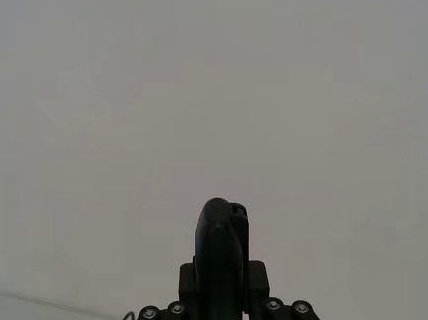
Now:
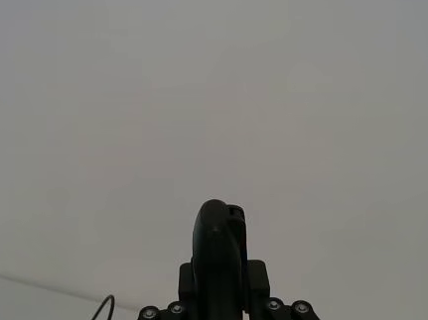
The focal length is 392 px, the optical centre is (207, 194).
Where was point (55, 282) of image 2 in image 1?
[74, 302]
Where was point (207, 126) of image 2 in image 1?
[221, 145]
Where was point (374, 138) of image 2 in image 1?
[386, 152]
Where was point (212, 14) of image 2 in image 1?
[224, 39]
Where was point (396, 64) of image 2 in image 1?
[404, 81]
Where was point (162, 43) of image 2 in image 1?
[177, 67]
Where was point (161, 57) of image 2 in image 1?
[176, 81]
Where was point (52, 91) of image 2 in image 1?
[72, 116]
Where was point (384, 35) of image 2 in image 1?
[391, 53]
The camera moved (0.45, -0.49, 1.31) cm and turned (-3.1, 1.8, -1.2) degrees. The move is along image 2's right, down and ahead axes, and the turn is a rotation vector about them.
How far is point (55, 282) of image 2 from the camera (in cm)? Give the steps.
Match in image 1: (74, 302)
Lens distortion: small
Without the rotation = (74, 302) rotated by (3.1, -1.8, 1.2) degrees = (60, 278)
Parallax in x = 60 - 55 = 5 px, too small to triangulate
Estimated depth ~ 70.9 cm
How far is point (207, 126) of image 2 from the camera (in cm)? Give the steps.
Match in image 1: (221, 145)
Lens distortion: small
Without the rotation = (221, 145) rotated by (3.1, -1.8, 1.2) degrees = (210, 124)
Parallax in x = 210 - 207 = 3 px, too small to triangulate
Estimated depth ~ 51.7 cm
